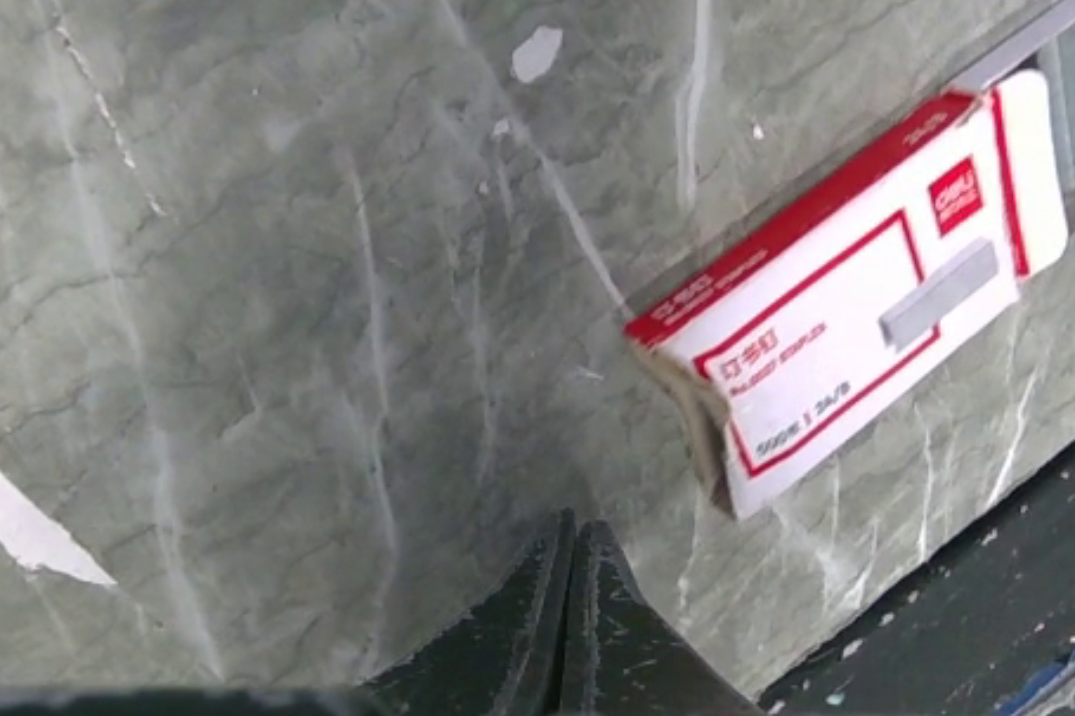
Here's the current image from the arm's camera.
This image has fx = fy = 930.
how long the red-and-white box near x=858, y=289 in real life
(in cm)
Answer: about 7.8 centimeters
How far away from the viewer does the red-and-white box near x=858, y=289 sit? (in cm)
Answer: about 14.7 centimeters
